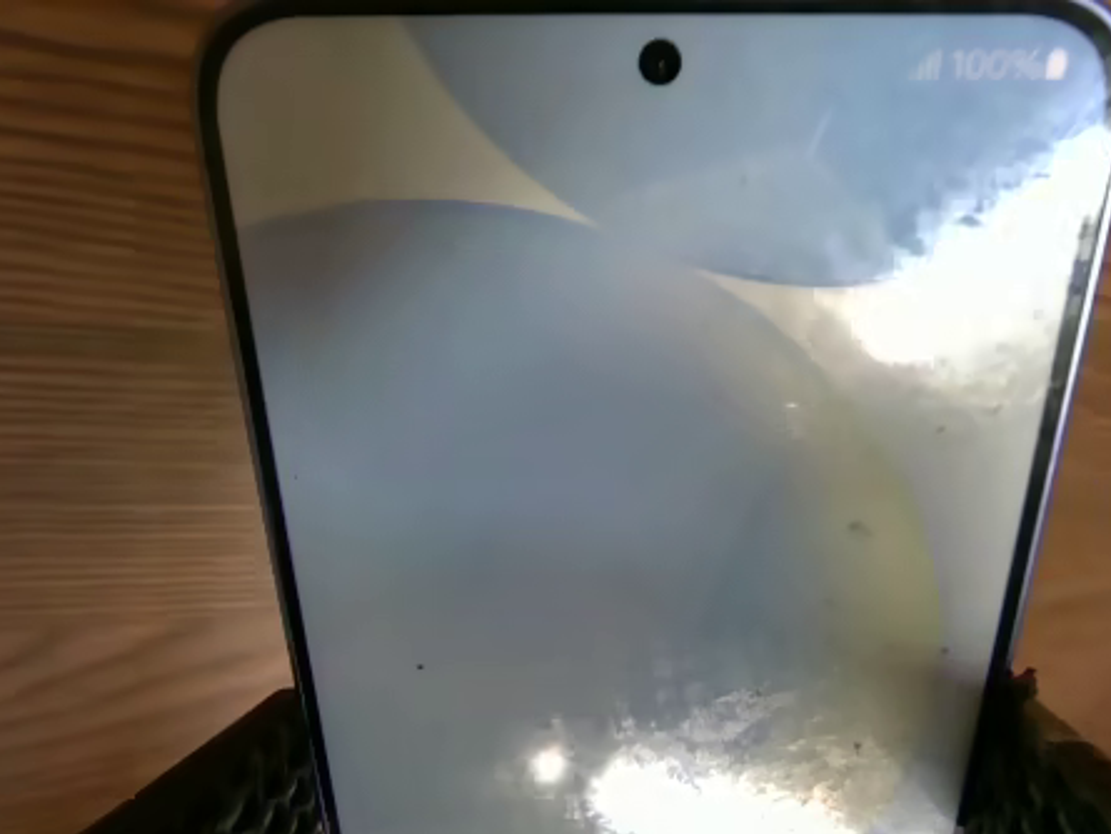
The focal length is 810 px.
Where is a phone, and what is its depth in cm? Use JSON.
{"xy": [660, 250], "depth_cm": 7.1}
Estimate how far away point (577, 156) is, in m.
0.068
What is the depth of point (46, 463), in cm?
19.9
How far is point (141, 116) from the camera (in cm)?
16.5
